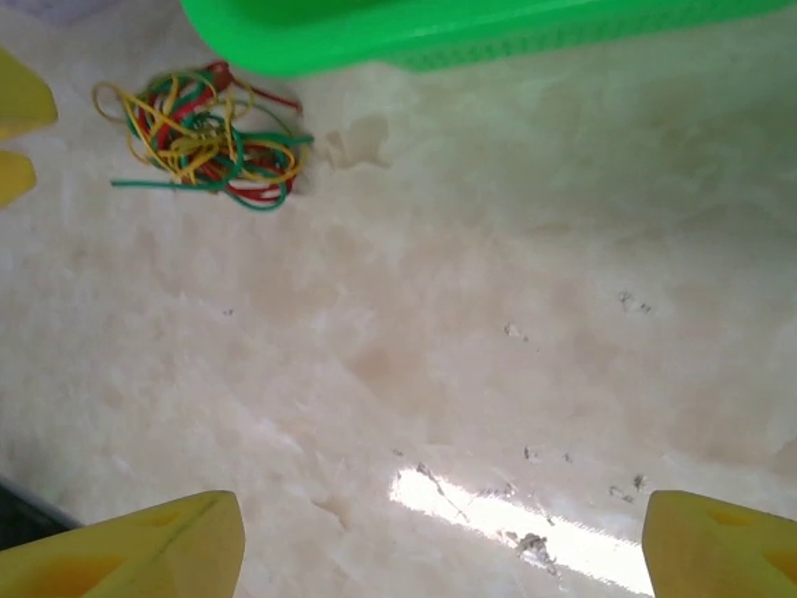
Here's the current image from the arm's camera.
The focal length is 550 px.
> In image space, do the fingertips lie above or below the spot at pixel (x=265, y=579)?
In the photo, the fingertips are above the spot at pixel (x=265, y=579).
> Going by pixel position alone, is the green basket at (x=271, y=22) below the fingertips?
No.
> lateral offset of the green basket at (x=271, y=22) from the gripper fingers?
Looks like 58 millimeters left.
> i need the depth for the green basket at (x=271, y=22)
It's roughly 185 millimeters from the lens.
